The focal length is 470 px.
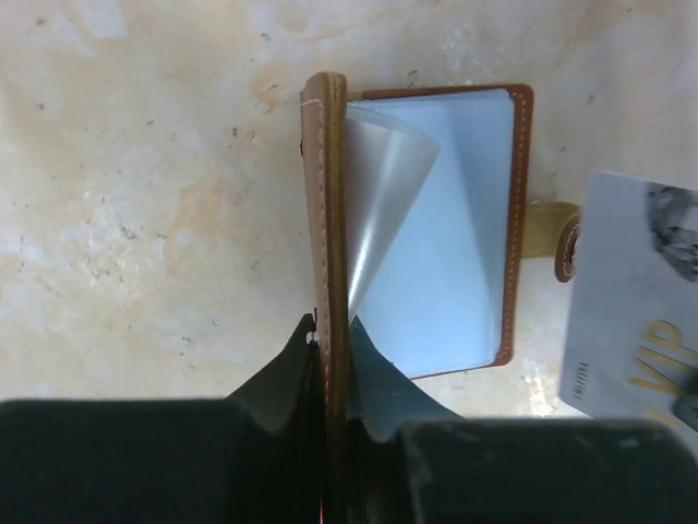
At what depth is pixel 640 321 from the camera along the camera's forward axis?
120 mm

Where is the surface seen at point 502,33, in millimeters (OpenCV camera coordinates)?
(50, -75, 155)

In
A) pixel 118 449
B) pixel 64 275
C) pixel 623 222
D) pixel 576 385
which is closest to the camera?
pixel 118 449

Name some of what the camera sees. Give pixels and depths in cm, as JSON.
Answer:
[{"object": "white card", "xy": [663, 284], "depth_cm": 11.2}, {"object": "wallet", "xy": [429, 218], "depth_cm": 16.3}]

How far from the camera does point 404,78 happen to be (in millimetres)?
157

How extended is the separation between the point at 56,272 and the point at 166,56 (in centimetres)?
8.9

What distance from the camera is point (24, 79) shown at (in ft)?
0.487

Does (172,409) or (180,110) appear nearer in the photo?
(172,409)

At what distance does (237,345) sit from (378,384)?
0.364 ft

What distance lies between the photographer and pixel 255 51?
0.151 m

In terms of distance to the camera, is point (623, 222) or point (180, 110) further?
point (180, 110)

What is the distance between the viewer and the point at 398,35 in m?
0.152

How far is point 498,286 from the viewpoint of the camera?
0.585 ft

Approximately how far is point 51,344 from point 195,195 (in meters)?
0.086

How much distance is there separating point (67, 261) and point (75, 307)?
19 millimetres

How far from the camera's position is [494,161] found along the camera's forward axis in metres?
0.160

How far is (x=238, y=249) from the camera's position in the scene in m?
0.173

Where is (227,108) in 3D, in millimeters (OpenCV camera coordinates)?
(-41, -51, 156)
